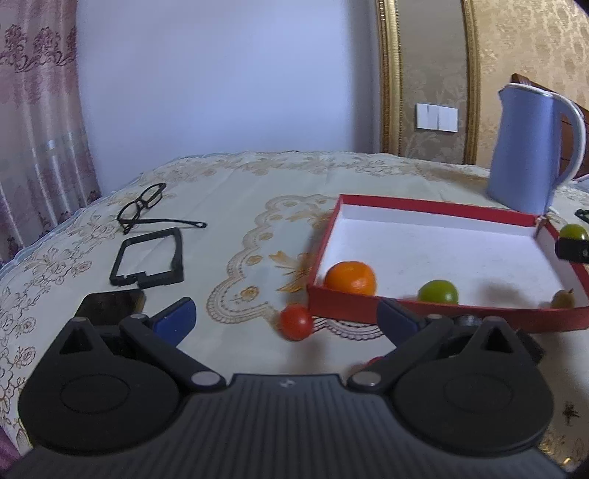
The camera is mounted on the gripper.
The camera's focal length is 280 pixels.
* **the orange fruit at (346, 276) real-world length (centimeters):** 4
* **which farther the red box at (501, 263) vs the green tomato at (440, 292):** red box
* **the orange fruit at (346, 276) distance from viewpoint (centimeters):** 21
